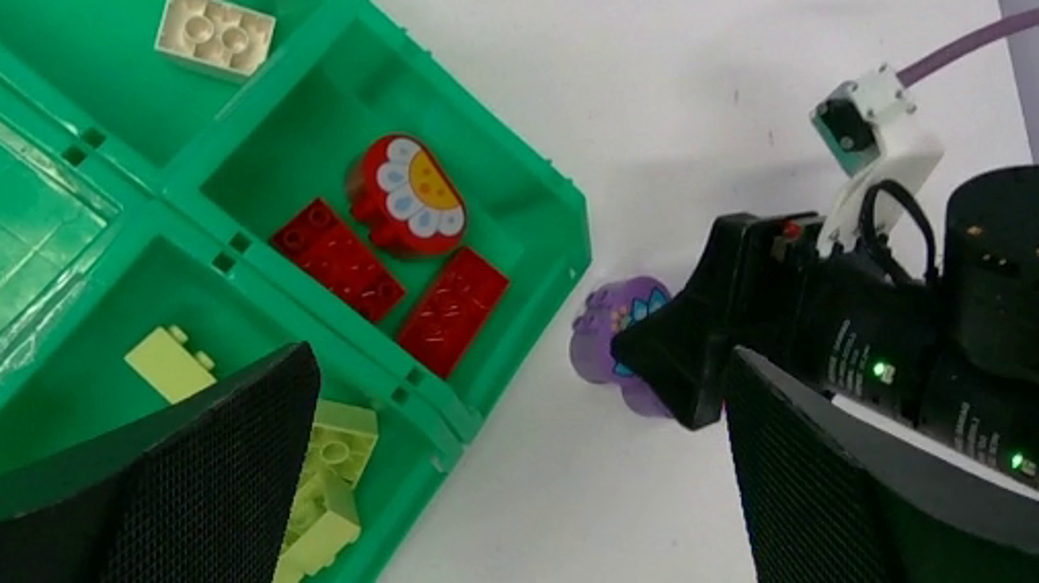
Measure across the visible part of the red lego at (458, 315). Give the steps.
True size ~ 3.2 cm
Edge pixels: (427, 293), (479, 329)
Size in the image = sqrt((479 - 427)**2 + (329 - 293)**2) = 63 px
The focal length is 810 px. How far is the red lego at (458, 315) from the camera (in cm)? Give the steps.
Depth = focal length * true size / size in the image = 810 * 3.2 / 63 = 41.1 cm
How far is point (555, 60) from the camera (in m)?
0.47
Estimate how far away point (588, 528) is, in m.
0.45
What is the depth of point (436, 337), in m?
0.40
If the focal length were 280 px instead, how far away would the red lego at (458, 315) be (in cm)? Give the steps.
Depth = focal length * true size / size in the image = 280 * 3.2 / 63 = 14.2 cm
